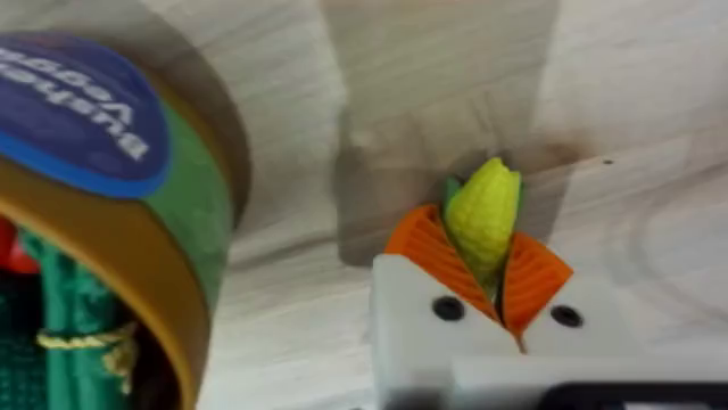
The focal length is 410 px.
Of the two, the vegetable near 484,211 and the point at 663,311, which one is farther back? The point at 663,311.
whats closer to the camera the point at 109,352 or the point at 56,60 The point at 109,352.
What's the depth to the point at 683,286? 23.2 cm.
